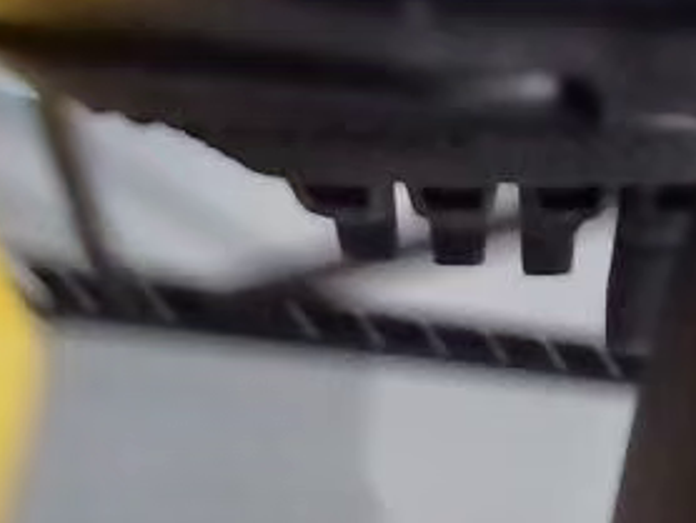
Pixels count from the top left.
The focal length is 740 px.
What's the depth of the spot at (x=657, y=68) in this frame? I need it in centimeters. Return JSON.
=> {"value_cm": 4.8}
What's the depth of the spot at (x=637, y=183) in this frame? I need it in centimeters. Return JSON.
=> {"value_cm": 6.8}
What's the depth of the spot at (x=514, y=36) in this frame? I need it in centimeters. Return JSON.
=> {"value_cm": 4.8}
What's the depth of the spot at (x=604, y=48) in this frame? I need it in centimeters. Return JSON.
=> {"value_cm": 4.7}
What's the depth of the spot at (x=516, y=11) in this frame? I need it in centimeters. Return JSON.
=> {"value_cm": 4.6}
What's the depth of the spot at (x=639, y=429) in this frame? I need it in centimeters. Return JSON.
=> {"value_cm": 6.0}
